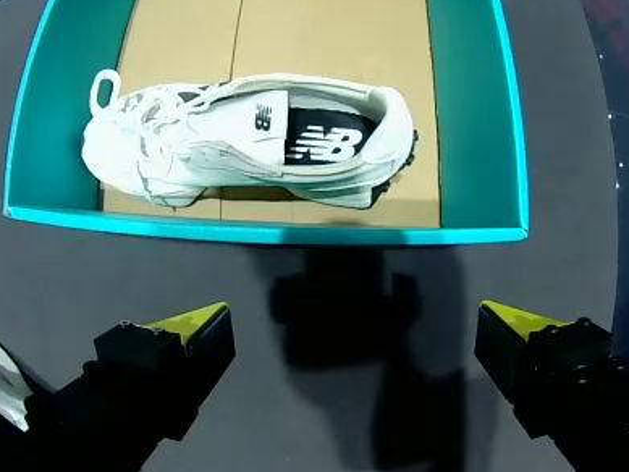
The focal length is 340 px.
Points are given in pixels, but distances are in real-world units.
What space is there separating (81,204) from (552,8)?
0.637 m

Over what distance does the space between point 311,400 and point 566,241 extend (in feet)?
1.102

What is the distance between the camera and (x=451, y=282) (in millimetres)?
323

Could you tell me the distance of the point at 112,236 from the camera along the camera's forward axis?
0.320 meters

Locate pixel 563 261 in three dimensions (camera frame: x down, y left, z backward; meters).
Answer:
(0.040, -0.287, -0.324)

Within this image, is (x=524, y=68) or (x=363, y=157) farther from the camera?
(x=524, y=68)

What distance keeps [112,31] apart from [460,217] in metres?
0.408

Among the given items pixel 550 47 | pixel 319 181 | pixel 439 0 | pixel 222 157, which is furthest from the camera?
pixel 550 47

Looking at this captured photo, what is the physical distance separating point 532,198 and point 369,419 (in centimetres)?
30.0

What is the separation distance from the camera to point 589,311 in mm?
326

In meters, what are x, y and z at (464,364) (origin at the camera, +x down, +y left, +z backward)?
(0.143, -0.155, -0.325)

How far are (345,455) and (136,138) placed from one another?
0.369 m

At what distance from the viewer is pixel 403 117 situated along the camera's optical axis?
0.190 meters

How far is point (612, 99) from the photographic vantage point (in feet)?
1.052

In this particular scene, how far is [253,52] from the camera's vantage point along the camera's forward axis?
0.309 metres

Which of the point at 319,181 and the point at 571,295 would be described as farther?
the point at 571,295

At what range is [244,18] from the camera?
307 millimetres

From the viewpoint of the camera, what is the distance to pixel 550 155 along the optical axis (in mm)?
322

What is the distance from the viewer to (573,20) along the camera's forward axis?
317 millimetres

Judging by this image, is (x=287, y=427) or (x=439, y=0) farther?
(x=287, y=427)

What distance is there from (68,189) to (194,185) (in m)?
0.147

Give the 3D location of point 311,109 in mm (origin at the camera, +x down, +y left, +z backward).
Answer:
(-100, 4, -260)

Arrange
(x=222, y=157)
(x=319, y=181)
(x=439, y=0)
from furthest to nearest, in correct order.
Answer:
(x=439, y=0), (x=319, y=181), (x=222, y=157)
